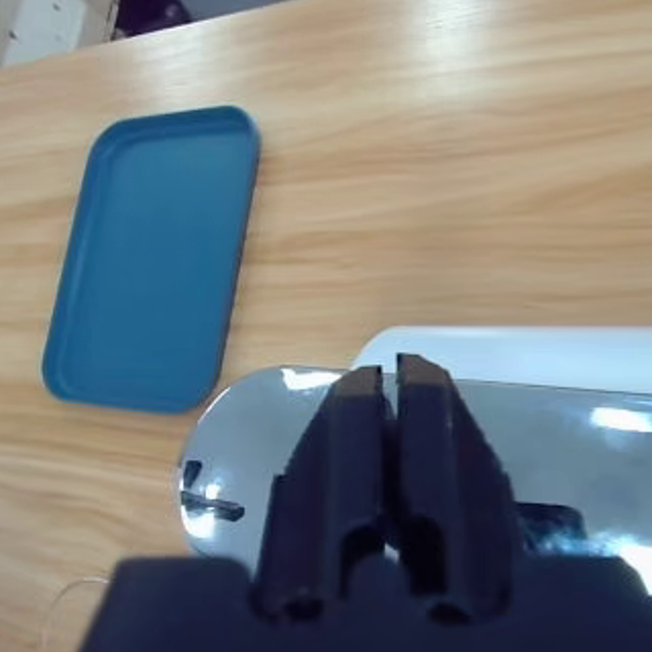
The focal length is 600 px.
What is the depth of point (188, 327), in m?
0.448
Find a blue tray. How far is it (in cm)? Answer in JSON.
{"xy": [153, 249], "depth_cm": 47.5}
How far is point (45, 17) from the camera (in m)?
1.096
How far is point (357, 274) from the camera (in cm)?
40.4
